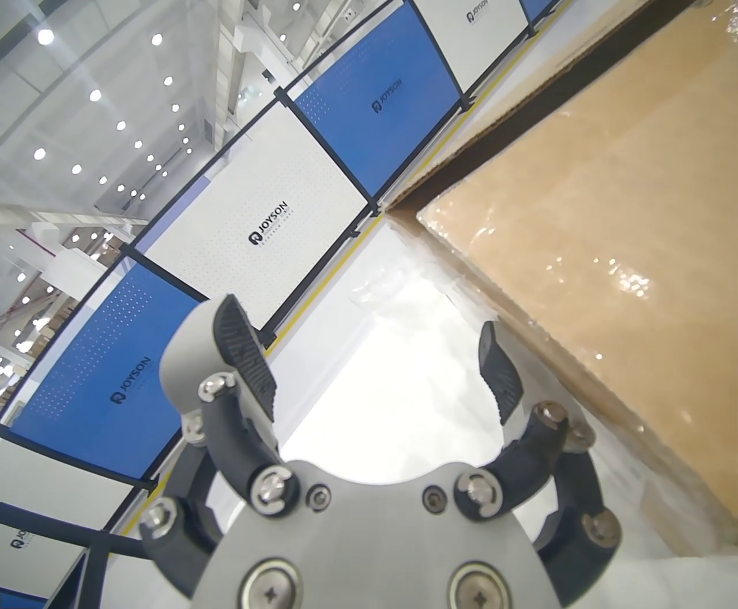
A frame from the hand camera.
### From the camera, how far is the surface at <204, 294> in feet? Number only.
6.6

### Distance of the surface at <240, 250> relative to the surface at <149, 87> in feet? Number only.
21.0

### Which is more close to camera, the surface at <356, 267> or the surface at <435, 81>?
surface at <356, 267>

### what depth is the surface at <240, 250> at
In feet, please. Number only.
6.8

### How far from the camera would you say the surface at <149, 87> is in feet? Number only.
17.3

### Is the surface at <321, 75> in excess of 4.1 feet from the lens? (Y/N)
Y

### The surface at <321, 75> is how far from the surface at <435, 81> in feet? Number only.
3.6

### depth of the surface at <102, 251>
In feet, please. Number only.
15.7

